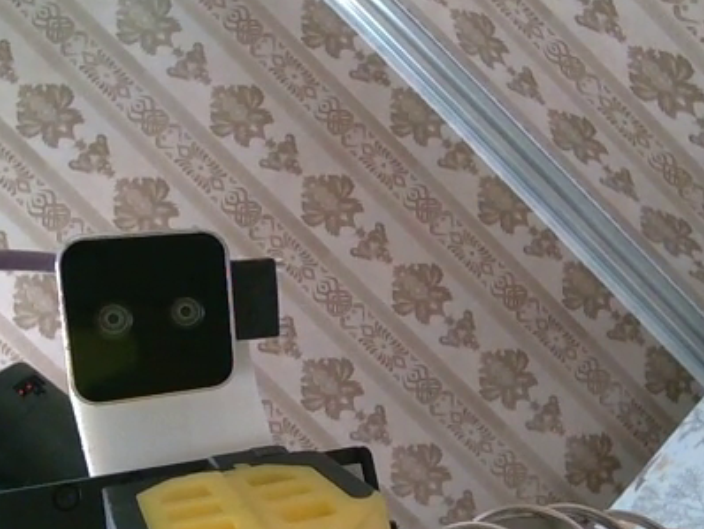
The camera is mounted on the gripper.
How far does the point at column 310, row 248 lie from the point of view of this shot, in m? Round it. about 0.74 metres
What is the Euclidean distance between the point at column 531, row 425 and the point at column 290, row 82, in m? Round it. about 0.46 metres
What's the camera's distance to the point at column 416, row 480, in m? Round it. about 0.73 metres
